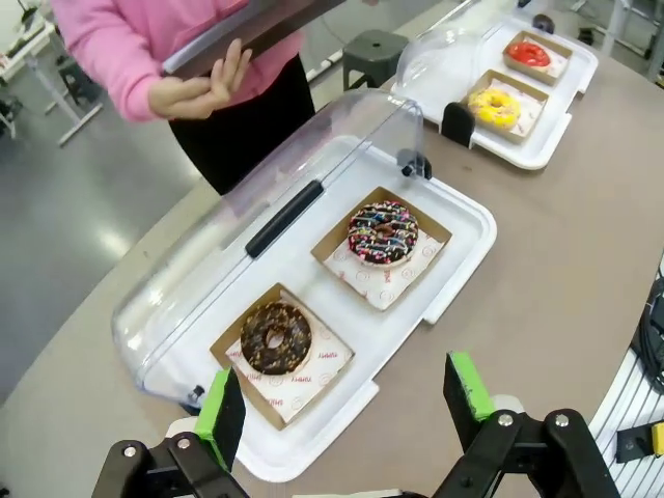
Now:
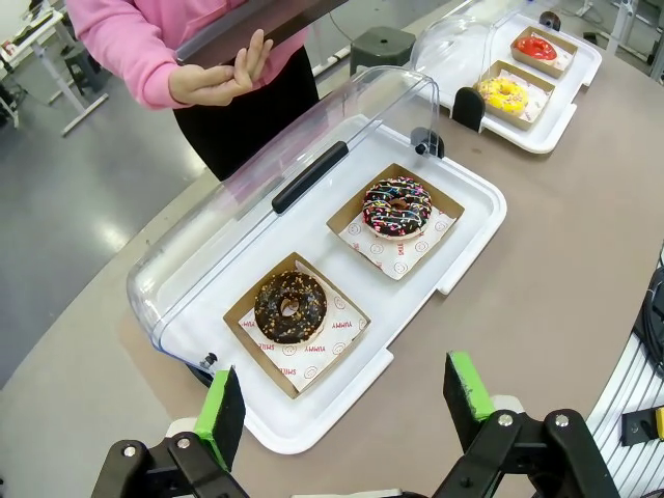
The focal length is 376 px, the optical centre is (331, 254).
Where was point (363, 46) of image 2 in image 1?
[355, 51]
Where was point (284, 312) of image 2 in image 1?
[270, 344]
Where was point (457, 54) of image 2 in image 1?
[444, 66]
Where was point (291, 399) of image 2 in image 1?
[278, 431]
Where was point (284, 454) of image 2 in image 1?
[274, 482]
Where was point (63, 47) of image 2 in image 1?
[58, 57]
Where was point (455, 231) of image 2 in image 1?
[443, 257]
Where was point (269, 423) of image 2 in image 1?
[258, 453]
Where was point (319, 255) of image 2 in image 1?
[303, 285]
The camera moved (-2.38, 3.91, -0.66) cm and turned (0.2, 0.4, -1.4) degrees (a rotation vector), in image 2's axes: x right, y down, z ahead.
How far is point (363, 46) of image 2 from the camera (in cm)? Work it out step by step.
Same point in image 1: (355, 51)
Lens distortion: too large to triangulate
Depth by eye ~ 155.9 cm
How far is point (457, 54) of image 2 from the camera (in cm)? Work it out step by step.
Same point in image 1: (444, 66)
Lens distortion: too large to triangulate
Depth by eye ~ 52.0 cm
